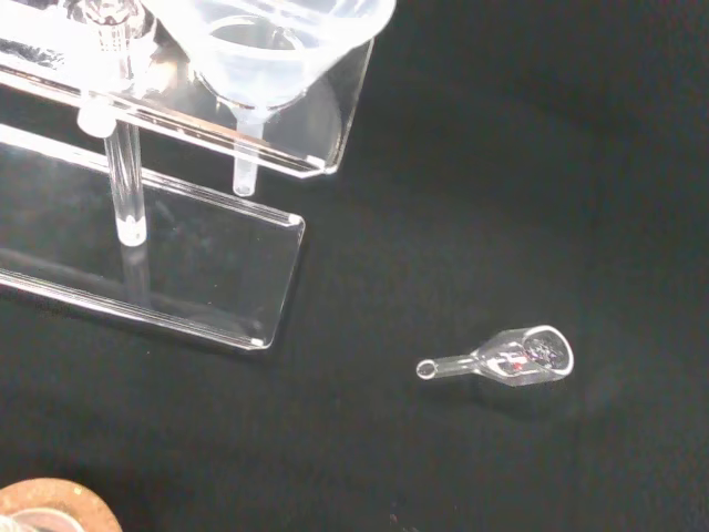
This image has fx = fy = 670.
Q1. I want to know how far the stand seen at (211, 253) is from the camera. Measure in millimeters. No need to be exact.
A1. 416 mm

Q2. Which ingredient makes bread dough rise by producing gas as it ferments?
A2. Yeast makes bread dough rise.

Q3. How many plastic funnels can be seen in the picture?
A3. There is one plastic funnel.

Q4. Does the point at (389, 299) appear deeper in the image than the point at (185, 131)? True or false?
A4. true

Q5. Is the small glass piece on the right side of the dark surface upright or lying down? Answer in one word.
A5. Lying

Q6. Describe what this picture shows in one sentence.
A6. A clear rack holding a translucent funnel and a glass tube stands on a black surface, with a small glass piece nearby and part of a round brownish object in the bottom left corner.

